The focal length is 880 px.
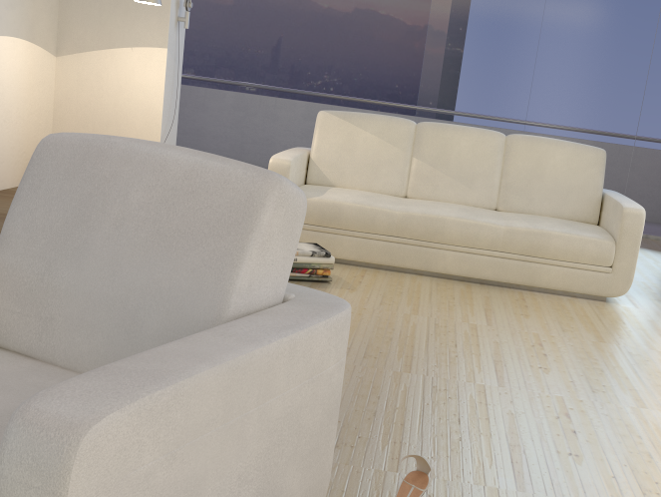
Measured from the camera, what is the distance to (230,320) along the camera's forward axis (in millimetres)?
1711

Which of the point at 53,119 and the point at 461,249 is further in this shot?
the point at 53,119

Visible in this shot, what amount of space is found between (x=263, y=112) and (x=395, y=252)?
4.62 m

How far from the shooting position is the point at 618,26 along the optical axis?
772 centimetres

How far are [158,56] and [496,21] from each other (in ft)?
11.4

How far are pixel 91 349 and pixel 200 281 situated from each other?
28 cm

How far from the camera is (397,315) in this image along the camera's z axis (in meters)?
4.14

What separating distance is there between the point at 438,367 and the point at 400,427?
0.69m

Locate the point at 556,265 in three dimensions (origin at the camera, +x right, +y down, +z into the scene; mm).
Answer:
(1295, 99, 4998)

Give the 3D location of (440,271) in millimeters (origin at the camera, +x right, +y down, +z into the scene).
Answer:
(635, 136, 5088)

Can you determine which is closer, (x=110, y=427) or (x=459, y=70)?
(x=110, y=427)

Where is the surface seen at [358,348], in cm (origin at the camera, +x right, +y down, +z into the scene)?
(11, 40, 355)

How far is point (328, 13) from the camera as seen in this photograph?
13483 millimetres

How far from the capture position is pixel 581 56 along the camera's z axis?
7.80 meters

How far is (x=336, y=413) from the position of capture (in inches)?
75.1

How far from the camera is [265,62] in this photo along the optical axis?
43.0ft

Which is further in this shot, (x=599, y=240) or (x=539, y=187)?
(x=539, y=187)

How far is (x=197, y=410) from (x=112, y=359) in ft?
1.56

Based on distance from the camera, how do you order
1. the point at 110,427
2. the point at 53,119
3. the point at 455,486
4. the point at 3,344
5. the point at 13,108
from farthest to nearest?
the point at 53,119 → the point at 13,108 → the point at 455,486 → the point at 3,344 → the point at 110,427

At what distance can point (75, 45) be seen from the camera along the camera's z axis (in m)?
5.71

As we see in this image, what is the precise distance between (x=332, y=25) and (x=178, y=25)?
8060 mm

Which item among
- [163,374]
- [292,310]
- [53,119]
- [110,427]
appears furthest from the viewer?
[53,119]

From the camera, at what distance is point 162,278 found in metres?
1.77
